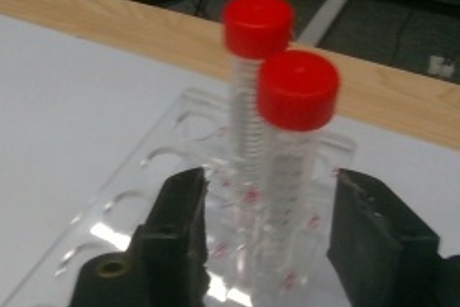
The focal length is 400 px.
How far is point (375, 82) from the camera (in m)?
0.323
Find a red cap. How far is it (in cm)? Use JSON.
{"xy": [255, 13], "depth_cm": 11.6}
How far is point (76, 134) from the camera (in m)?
0.264
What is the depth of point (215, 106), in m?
0.175
